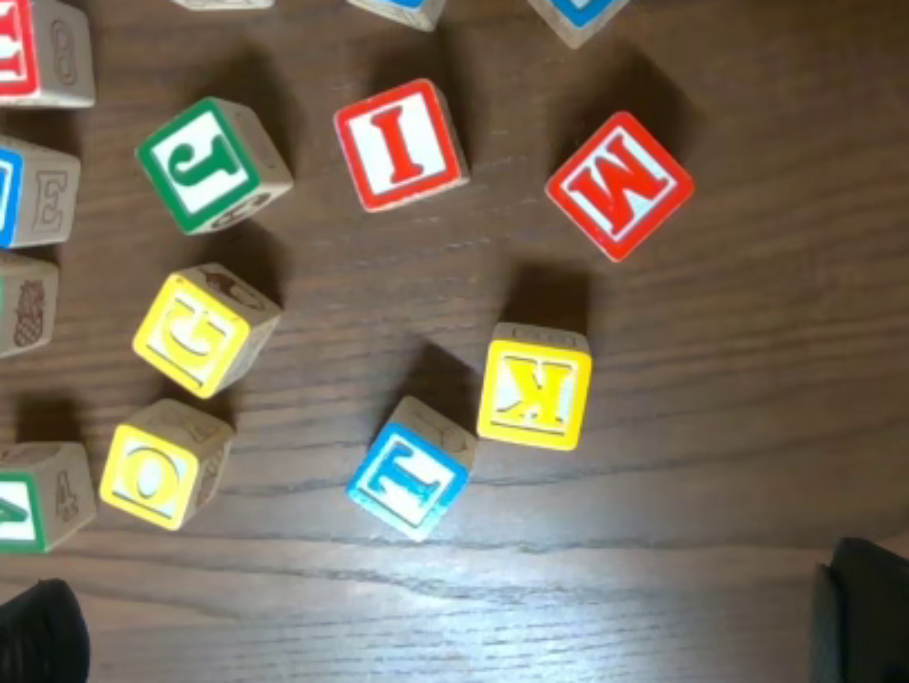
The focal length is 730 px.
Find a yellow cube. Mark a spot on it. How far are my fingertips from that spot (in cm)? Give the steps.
Where the fingertips would meet: at (430, 623), depth ≈ 9.5 cm
Yellow cube: at (211, 319), depth ≈ 22.3 cm
Forward = object depth - fingertip depth = 22.3 - 9.5 = 12.8 cm
Right of the fingertips ≈ -6.7 cm
Down from the fingertips ≈ -4.6 cm
Total distance = sqrt(forward^2 + right^2 + down^2) = sqrt(12.8^2 + (-6.7)^2 + (-4.6)^2) = 15.2 cm
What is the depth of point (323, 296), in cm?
24.8
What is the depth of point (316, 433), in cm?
25.9
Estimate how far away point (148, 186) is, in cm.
24.8
